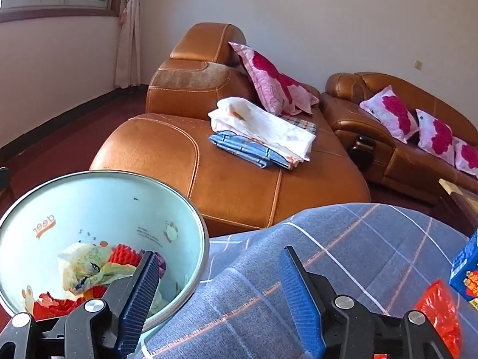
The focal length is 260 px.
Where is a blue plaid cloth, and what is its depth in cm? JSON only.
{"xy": [239, 146], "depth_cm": 86.0}
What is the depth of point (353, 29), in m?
1.912
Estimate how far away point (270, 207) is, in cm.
76.2
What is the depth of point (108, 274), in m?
0.292
